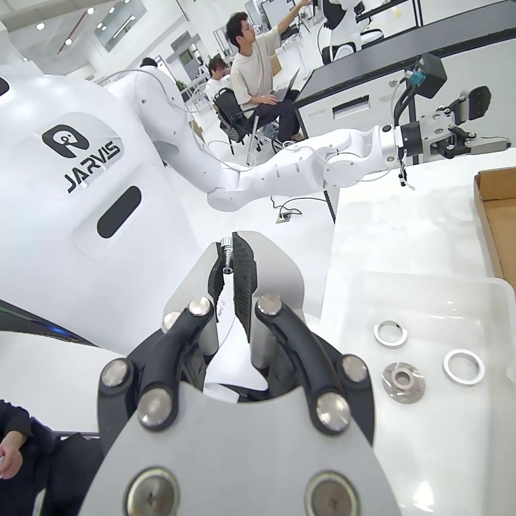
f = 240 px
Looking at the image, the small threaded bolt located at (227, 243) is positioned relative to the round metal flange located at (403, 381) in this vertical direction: up.
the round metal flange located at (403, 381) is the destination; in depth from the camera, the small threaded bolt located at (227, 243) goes farther
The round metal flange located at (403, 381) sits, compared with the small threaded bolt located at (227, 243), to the right in the photo.
